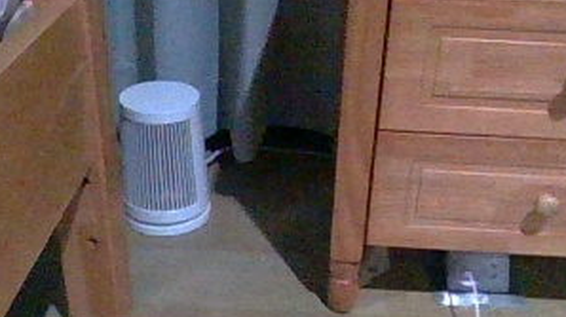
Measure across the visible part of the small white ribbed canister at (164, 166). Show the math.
Physical size ≈ 22.1 cm
Edges: (158, 81), (169, 235)
Size in the image = √((169 − 158)² + (235 − 81)²) = 154 px
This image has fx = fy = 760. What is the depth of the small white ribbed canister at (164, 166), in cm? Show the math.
Depth = focal length × physical size ÷ size in the image = 760 × 22.1 ÷ 154 = 109.1 cm
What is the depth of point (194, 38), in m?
1.133
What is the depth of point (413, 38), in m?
0.759
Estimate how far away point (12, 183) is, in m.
0.540
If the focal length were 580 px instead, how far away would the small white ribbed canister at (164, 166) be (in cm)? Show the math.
Depth = focal length × physical size ÷ size in the image = 580 × 22.1 ÷ 154 = 83.2 cm
